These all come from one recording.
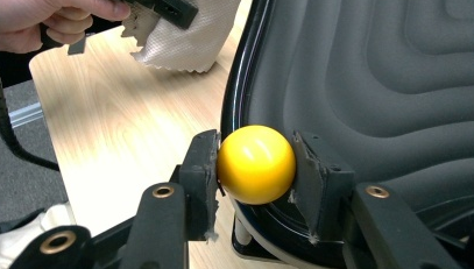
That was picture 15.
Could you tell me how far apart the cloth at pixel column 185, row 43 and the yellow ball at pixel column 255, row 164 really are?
8.7 inches.
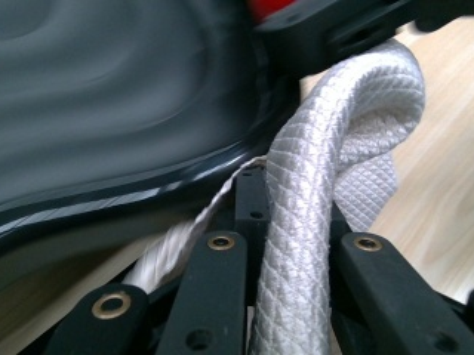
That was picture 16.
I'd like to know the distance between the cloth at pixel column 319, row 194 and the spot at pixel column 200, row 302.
1.5 inches.
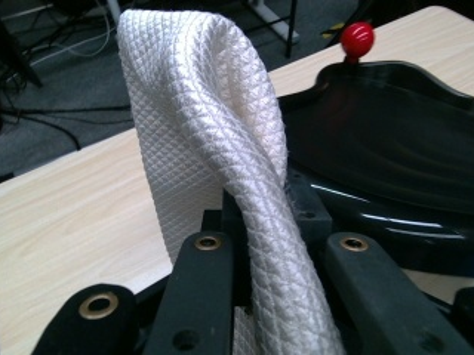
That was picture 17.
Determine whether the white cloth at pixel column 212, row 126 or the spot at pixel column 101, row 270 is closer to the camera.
The white cloth at pixel column 212, row 126.
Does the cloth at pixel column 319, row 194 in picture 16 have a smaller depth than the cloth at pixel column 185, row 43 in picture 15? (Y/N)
Y.
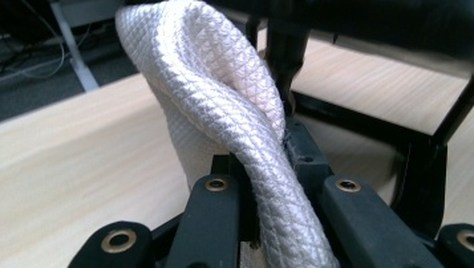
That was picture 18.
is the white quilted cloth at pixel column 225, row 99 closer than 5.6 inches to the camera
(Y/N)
Y.
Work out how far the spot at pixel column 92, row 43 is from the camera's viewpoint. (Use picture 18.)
70.7 inches.
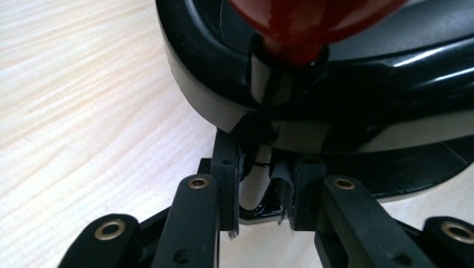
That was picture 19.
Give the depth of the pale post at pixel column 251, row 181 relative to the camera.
3.7 inches.
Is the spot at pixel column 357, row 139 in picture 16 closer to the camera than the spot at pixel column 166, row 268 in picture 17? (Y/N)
Y.
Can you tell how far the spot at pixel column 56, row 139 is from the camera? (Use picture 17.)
50.6 inches.
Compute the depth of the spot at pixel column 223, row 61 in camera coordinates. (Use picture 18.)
3.7 inches.
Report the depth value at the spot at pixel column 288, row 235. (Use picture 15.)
3.9 inches.
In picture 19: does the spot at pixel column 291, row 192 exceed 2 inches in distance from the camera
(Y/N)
Y.
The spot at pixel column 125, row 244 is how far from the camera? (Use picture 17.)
13.6 inches.
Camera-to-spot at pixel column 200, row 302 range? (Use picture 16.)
2.2 inches.
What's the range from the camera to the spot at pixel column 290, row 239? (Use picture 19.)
5.5 inches.
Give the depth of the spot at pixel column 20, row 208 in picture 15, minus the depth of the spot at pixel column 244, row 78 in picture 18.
32.7 inches.
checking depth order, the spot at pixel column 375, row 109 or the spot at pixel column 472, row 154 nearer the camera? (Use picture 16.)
The spot at pixel column 375, row 109.
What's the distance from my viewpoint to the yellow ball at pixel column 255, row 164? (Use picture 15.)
3.5 inches.
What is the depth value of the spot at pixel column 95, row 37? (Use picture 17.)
66.3 inches.
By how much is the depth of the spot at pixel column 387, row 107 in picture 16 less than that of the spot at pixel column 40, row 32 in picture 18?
61.2 inches.
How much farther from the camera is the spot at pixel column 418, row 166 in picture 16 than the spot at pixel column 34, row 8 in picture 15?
1.9 inches.
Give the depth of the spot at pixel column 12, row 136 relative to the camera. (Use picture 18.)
14.0 inches.
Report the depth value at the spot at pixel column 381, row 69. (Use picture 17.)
12.3 inches.
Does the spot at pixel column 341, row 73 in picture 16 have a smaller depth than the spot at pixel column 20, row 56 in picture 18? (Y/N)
Y.
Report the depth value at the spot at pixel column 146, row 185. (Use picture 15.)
9.4 inches.
